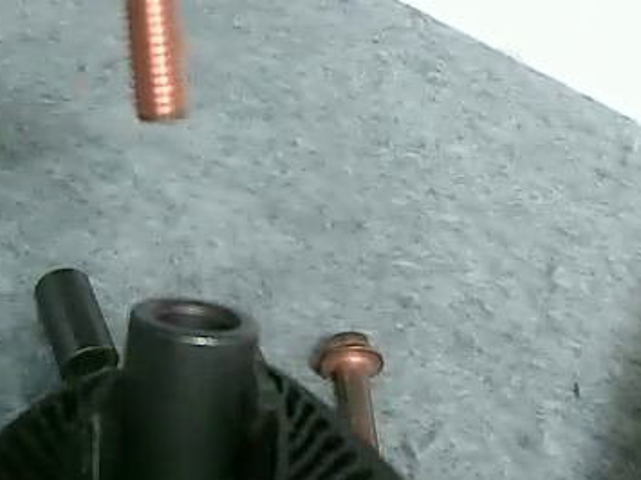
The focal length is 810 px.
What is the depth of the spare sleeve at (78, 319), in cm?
23.7
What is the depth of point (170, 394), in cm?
11.3
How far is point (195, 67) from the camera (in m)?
0.39
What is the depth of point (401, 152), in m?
0.37
